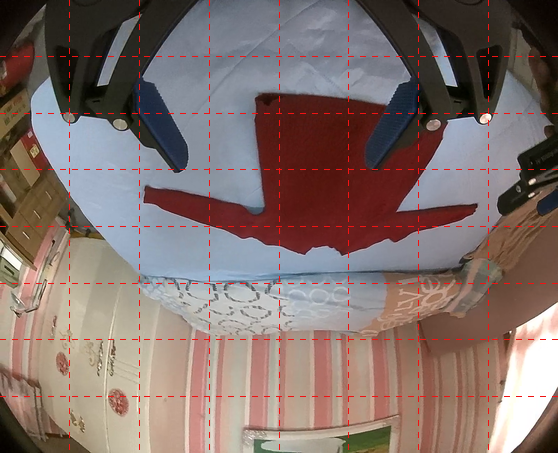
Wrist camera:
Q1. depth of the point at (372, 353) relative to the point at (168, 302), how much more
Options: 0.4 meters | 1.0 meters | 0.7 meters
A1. 0.4 meters

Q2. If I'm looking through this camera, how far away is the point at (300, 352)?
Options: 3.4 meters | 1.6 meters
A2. 1.6 meters

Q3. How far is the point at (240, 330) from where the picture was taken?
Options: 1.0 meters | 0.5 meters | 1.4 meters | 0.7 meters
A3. 1.4 meters

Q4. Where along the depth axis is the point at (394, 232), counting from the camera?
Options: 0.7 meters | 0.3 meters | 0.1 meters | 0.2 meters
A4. 0.7 meters

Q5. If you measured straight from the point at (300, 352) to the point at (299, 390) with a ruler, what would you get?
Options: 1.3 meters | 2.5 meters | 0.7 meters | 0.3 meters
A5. 0.3 meters

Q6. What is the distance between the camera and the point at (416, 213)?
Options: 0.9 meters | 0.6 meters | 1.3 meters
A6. 0.6 meters

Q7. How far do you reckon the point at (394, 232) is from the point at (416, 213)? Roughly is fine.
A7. 0.1 meters

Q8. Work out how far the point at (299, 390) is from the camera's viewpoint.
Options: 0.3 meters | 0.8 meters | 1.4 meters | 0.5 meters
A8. 1.4 meters

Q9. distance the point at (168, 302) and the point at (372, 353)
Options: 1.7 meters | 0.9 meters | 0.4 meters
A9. 1.7 meters

